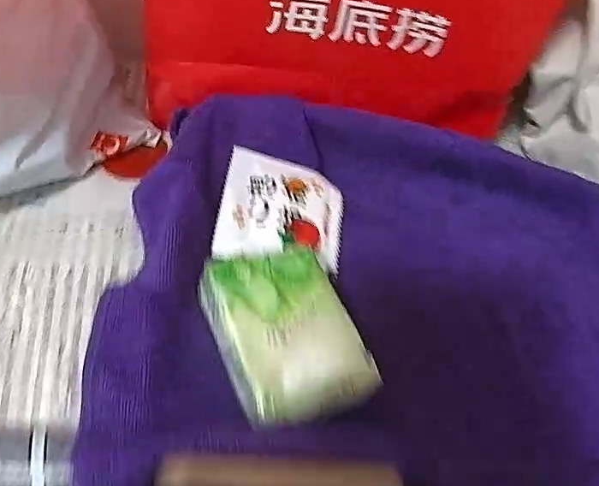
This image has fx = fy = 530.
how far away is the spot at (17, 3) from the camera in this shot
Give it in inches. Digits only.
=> 7.7
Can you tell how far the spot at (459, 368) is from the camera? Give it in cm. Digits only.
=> 24.6
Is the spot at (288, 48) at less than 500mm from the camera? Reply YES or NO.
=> YES
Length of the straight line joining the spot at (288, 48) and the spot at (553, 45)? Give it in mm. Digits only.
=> 189
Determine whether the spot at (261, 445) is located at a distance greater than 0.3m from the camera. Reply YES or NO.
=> NO
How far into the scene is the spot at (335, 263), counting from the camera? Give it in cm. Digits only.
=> 27.0
